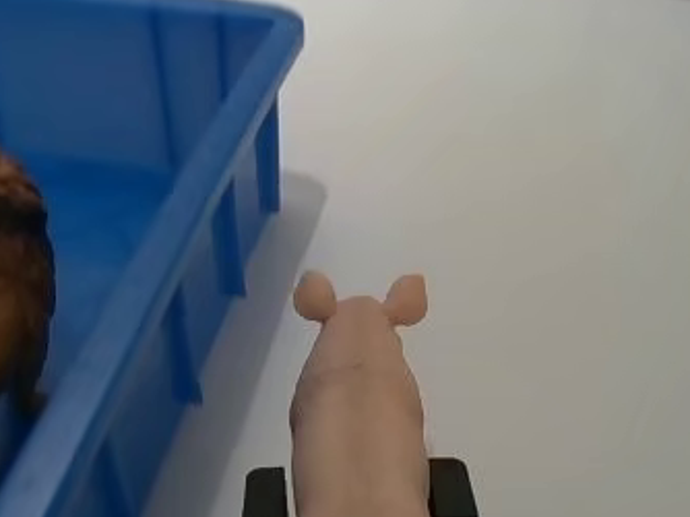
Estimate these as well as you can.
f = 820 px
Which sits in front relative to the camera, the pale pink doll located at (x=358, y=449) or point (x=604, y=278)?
pale pink doll located at (x=358, y=449)

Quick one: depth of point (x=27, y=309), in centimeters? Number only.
19.9

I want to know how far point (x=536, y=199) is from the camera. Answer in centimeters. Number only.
32.5

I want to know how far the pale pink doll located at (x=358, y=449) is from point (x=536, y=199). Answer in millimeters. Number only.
195

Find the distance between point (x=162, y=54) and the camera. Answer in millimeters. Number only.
288

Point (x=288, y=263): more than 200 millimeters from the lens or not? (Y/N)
Y

